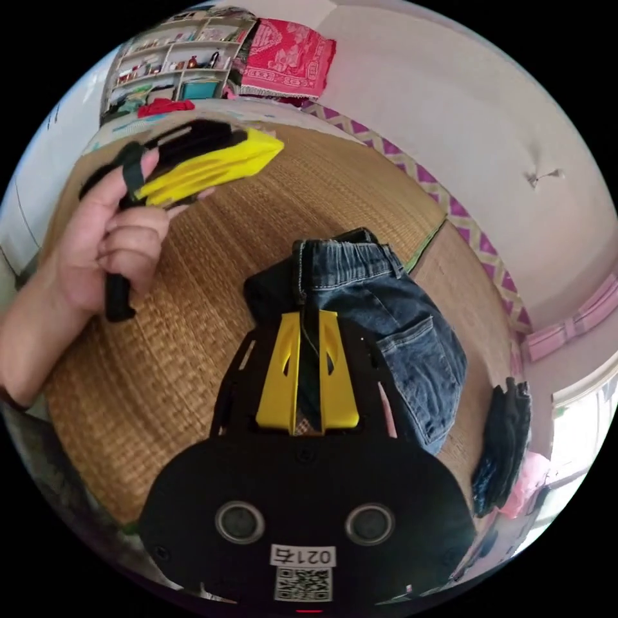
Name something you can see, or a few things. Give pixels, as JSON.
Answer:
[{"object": "blue jeans", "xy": [386, 328]}, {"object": "woven straw mat", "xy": [193, 347]}]

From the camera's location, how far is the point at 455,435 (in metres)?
0.440
